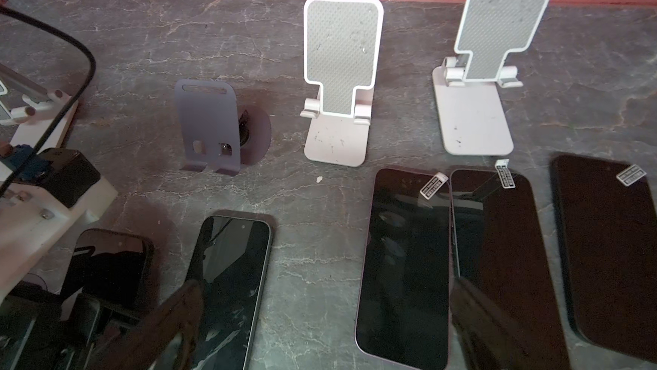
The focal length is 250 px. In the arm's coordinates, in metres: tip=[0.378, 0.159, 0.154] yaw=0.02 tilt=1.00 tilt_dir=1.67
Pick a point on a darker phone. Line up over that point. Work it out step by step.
Darker phone: at (402, 316)
Spot straight below the gripper: (343, 305)
Error right in the picture ~ 0.048 m
Error up in the picture ~ -0.007 m
Picture right, in the arm's axes = (cos(yaw), sin(yaw)) = (cos(0.02), sin(0.02)) = (1.000, 0.020)
Picture up, in the arm's axes = (-sin(yaw), cos(yaw)) = (-0.020, 1.000)
Move = error right * picture right + error up * picture up = 0.048 * (1.000, 0.020) + (-0.007) * (-0.020, 1.000) = (0.048, -0.006) m
Goal = tip + move = (0.378, 0.159) + (0.048, -0.006) = (0.426, 0.153) m
Distance to move = sqrt(0.048**2 + (-0.006)**2) = 0.048 m
Lined up already (within 0.02 m)? 0.048 >= 0.02, so no
